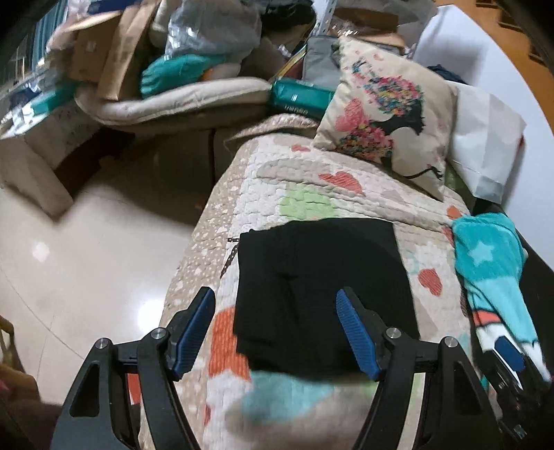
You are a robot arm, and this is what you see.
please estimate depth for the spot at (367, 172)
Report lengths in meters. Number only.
0.440
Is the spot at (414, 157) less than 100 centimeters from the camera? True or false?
True.
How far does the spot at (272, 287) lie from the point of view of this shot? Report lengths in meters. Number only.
0.197
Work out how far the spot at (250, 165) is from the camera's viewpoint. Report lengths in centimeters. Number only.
39.7
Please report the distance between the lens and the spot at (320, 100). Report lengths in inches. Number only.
18.9
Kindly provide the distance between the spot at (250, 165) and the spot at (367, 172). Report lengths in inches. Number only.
10.3
